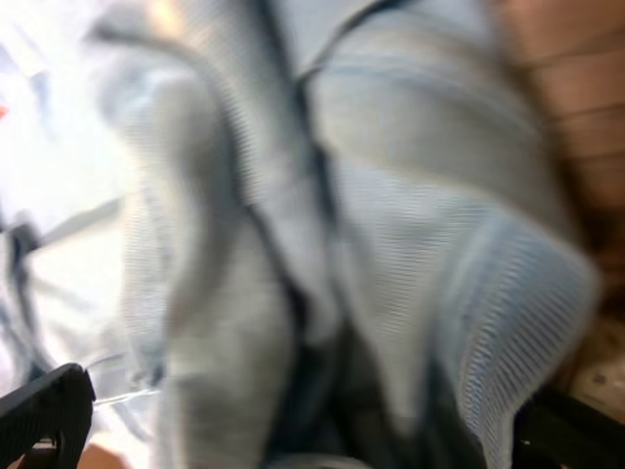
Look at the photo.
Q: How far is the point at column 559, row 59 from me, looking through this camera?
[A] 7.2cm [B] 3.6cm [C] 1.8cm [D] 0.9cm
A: [A] 7.2cm
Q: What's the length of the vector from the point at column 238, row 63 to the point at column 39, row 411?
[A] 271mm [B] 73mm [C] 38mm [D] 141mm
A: [B] 73mm
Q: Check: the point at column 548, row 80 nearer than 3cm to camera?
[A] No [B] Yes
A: [A] No
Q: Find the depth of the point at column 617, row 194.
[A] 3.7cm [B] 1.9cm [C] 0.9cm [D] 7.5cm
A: [D] 7.5cm
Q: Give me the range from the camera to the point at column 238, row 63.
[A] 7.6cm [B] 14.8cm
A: [A] 7.6cm
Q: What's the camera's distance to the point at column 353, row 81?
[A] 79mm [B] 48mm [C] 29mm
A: [A] 79mm
